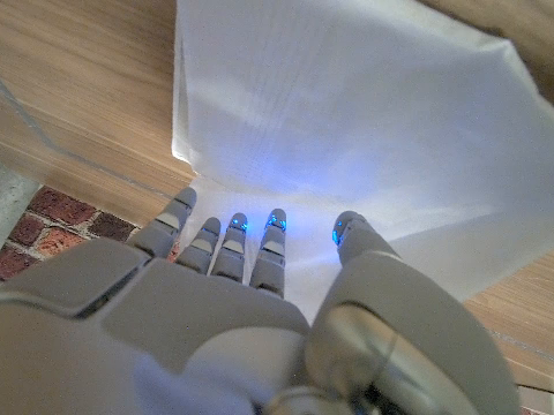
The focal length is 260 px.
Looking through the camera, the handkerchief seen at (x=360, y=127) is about 14.5 centimeters away.
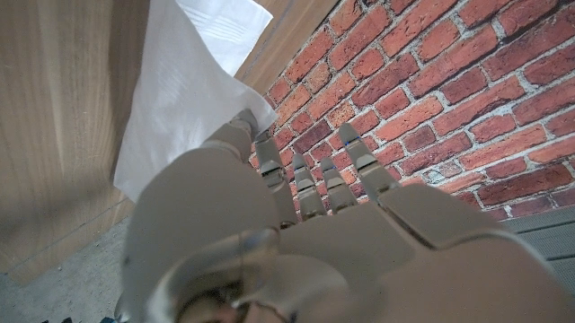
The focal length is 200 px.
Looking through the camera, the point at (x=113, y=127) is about 28.8 centimeters away.
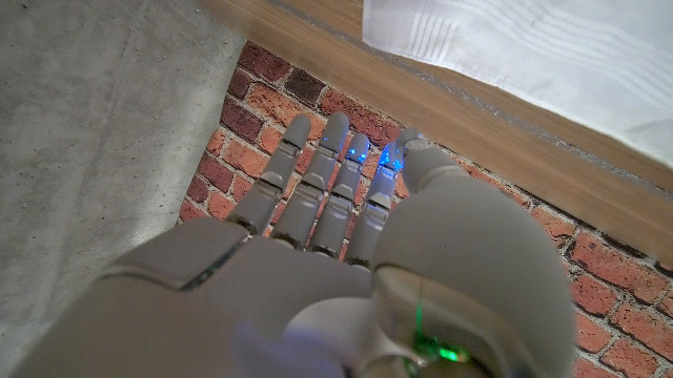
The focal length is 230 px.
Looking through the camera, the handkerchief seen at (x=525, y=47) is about 14.8 centimeters away.
